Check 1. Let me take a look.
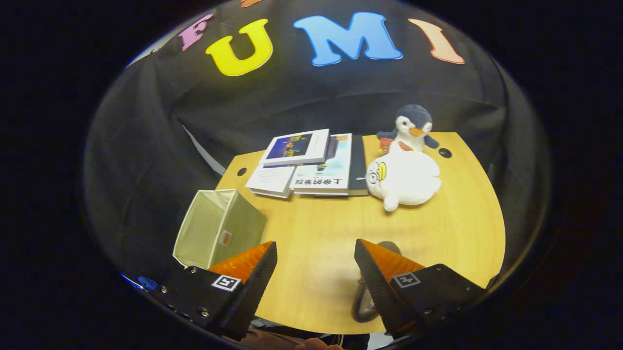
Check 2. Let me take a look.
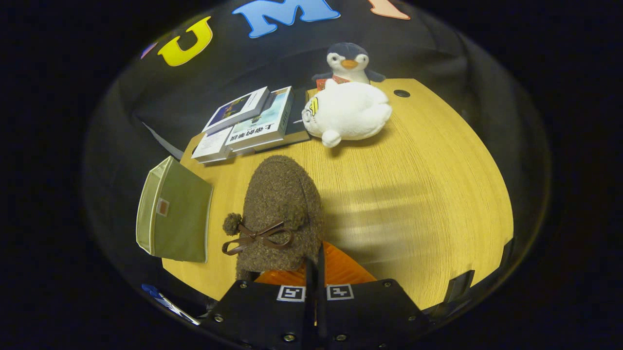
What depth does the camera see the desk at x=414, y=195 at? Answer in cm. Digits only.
24.1
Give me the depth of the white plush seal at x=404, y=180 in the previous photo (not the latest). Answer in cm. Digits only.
31.5
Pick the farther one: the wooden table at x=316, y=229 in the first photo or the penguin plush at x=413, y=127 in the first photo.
wooden table
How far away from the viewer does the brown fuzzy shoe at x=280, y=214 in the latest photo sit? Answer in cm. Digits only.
11.6
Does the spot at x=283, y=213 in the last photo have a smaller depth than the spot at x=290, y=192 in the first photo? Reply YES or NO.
YES
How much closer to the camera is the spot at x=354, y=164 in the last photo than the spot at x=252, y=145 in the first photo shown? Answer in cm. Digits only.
48.9
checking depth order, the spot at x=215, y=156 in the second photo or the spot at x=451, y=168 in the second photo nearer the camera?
spot at x=451, y=168 in the second photo
